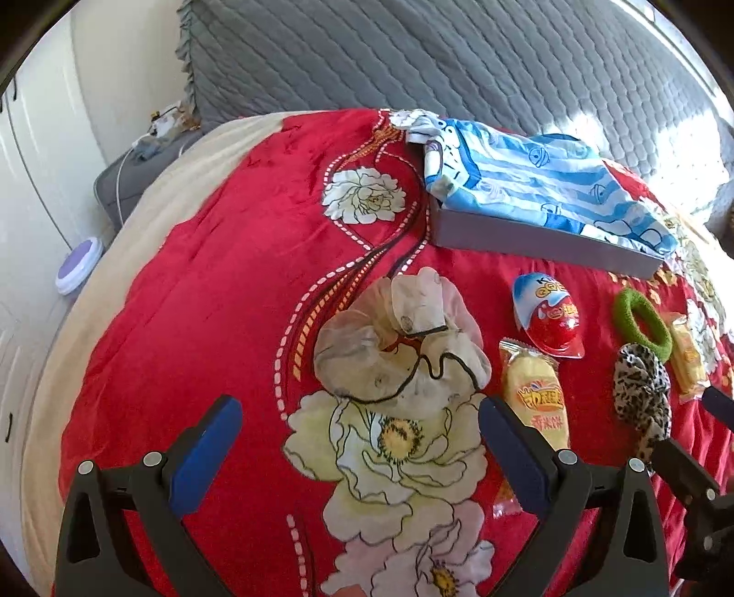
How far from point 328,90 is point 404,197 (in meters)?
0.428

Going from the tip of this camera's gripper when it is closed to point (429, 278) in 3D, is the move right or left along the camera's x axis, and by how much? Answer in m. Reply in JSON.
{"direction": "right", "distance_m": 0.036}

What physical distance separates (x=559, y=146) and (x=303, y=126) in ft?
1.364

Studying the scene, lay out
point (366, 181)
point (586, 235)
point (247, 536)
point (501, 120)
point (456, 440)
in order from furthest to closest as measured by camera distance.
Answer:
point (501, 120) → point (366, 181) → point (586, 235) → point (456, 440) → point (247, 536)

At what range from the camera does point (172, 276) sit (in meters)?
0.202

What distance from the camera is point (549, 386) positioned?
14.2 cm

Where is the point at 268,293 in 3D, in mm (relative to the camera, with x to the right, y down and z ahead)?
(-69, -14, 197)

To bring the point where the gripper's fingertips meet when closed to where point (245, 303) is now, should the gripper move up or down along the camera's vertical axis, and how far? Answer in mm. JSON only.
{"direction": "up", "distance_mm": 42}

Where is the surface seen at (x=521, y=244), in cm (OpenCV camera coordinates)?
(14.3, -6.2, 22.3)

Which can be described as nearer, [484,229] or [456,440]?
[456,440]

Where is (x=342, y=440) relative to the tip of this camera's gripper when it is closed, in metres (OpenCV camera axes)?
(-0.011, 0.035, 0.013)

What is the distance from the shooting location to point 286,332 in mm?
179

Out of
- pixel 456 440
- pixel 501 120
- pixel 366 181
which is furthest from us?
pixel 501 120

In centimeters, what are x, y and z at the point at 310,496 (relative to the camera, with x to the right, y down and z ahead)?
(-2.8, 9.6, 12.5)

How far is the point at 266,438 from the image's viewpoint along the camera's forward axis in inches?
5.56

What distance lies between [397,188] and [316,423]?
24.8 cm

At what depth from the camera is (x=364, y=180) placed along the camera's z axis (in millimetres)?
283

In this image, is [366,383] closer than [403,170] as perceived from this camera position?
Yes

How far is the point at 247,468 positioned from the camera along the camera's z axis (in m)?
0.130

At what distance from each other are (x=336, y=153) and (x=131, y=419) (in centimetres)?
35.4

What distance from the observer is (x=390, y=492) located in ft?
0.442

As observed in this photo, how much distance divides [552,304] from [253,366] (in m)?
0.198

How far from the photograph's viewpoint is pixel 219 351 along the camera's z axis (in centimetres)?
17.0

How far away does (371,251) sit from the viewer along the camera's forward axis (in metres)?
0.220

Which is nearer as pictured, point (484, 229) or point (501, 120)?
point (484, 229)

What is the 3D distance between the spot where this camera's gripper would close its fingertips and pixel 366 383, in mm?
12

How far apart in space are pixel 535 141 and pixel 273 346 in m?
0.470
